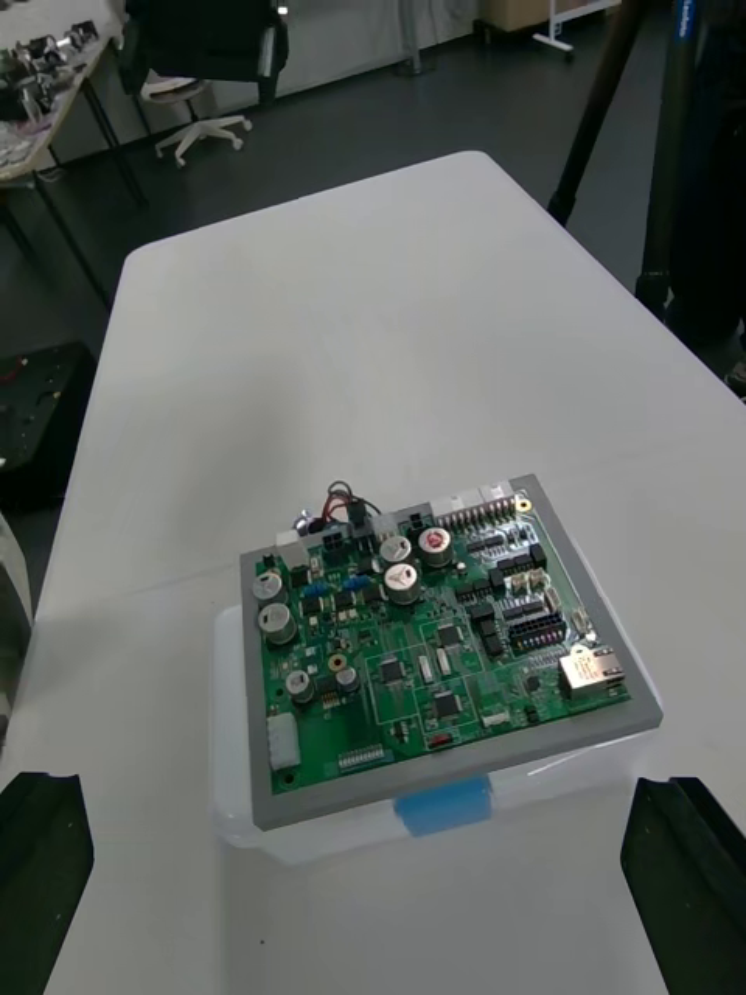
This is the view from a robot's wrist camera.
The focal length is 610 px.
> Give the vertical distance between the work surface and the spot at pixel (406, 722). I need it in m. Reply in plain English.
The spot at pixel (406, 722) is 0.138 m above the work surface.
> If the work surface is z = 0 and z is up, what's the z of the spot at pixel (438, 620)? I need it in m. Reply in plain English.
Relative to the work surface, the height of the spot at pixel (438, 620) is 0.140 m.
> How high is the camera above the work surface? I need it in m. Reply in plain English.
The camera is 0.425 m above the work surface.
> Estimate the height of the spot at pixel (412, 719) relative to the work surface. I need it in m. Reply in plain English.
Measured up from the work surface, the spot at pixel (412, 719) is at 0.139 m.
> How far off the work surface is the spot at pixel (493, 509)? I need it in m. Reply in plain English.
Measured up from the work surface, the spot at pixel (493, 509) is at 0.148 m.
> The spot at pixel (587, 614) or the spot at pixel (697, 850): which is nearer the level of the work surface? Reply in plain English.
Of the spot at pixel (587, 614) and the spot at pixel (697, 850), the spot at pixel (587, 614) is lower.
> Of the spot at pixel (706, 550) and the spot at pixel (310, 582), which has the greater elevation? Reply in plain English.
The one that's higher is the spot at pixel (310, 582).
